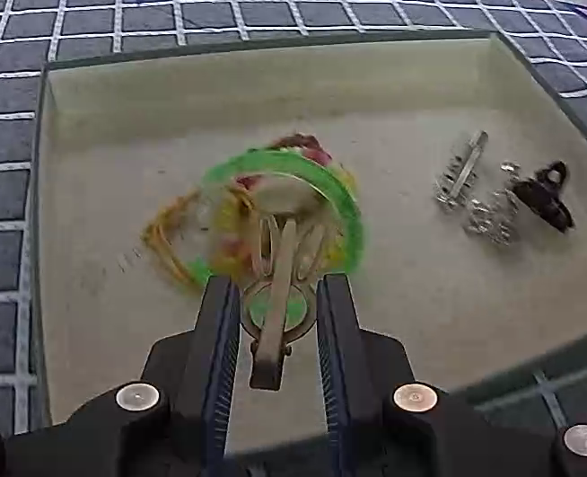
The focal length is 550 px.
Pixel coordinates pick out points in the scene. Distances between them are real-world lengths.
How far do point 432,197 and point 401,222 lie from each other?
0.088ft

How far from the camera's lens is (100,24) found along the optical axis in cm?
34.5

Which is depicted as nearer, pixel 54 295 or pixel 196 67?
pixel 54 295

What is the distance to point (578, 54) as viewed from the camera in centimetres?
40.7

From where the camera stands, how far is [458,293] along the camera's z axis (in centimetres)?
24.8

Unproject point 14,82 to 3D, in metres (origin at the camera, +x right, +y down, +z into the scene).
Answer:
(-0.171, -0.090, 0.298)

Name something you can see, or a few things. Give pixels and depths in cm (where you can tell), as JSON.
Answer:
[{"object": "beige tray", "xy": [274, 83], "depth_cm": 30.7}, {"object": "beige hair clip", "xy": [278, 326], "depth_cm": 13.2}, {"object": "green bangle", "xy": [319, 187]}]

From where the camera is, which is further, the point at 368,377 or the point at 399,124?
the point at 399,124

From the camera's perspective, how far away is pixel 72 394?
18.9cm

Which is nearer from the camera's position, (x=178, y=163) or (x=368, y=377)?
(x=368, y=377)

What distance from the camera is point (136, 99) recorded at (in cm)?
28.7

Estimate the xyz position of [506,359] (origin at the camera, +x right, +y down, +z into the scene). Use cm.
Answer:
(9.4, 5.6, 23.0)

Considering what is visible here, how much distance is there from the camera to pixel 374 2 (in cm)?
40.5

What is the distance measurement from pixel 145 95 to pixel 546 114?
24.1 cm

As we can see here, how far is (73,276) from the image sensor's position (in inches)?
8.95

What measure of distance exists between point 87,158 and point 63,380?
12.5cm

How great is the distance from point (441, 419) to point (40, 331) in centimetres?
14.7

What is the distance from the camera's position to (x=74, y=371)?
0.201 m
